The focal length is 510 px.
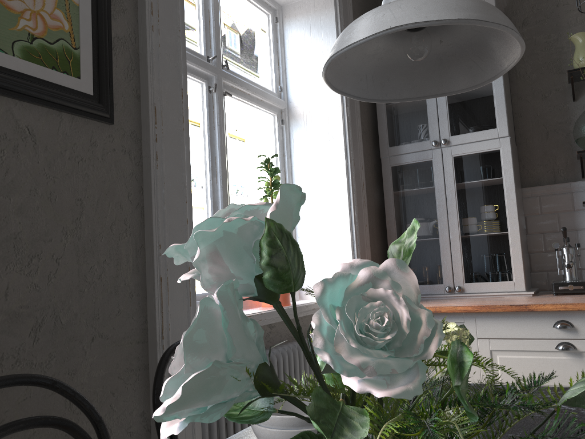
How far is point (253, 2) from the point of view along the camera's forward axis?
9.93 feet

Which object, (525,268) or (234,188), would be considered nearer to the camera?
(525,268)

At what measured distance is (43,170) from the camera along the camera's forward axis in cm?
127

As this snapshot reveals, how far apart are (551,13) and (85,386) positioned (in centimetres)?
338

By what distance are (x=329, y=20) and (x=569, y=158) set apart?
5.65 feet

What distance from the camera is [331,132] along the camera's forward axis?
9.90 ft

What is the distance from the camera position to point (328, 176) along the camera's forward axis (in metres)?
3.01

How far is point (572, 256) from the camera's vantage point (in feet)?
9.46

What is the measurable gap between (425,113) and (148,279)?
88.4 inches

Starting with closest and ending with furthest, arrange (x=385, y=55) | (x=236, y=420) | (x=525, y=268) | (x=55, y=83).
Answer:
(x=236, y=420), (x=385, y=55), (x=55, y=83), (x=525, y=268)

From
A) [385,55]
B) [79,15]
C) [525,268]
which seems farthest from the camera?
[525,268]

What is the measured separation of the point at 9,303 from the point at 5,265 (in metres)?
0.09

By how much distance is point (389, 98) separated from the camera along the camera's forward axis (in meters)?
1.16

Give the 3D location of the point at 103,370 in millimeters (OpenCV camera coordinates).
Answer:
(-569, 408, 1366)

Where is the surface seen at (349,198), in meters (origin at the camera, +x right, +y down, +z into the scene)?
(0.21, -0.13, 2.95)

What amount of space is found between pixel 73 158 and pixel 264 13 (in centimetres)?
216

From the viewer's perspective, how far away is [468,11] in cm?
81

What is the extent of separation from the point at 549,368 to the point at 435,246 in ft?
3.26

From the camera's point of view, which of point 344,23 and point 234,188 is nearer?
point 344,23

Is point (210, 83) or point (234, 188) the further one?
point (234, 188)

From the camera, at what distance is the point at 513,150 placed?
9.94ft

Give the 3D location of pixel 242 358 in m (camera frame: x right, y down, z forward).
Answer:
(-0.04, 0.08, 0.30)

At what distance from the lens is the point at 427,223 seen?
317 centimetres
